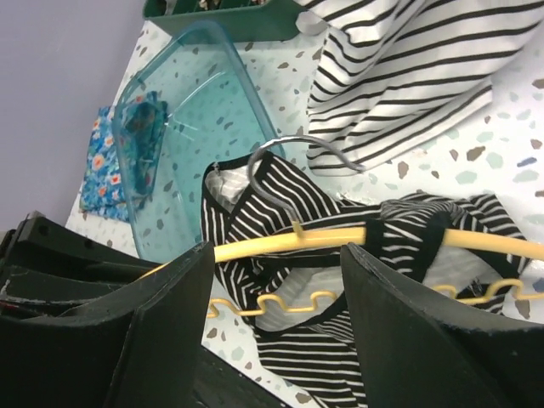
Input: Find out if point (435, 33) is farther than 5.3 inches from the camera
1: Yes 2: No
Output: 1
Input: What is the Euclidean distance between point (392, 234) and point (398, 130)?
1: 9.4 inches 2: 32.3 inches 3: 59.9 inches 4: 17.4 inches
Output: 1
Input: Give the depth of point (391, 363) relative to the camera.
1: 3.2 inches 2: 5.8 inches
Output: 1
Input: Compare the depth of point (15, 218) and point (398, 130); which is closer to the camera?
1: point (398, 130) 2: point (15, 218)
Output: 1
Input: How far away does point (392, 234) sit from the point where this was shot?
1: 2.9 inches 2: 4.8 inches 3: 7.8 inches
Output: 3
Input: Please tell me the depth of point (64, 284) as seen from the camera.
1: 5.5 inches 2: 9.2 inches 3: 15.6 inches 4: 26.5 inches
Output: 2
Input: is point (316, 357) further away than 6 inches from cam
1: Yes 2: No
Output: 1
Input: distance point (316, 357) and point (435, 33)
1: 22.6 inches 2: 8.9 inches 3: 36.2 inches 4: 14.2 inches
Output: 4
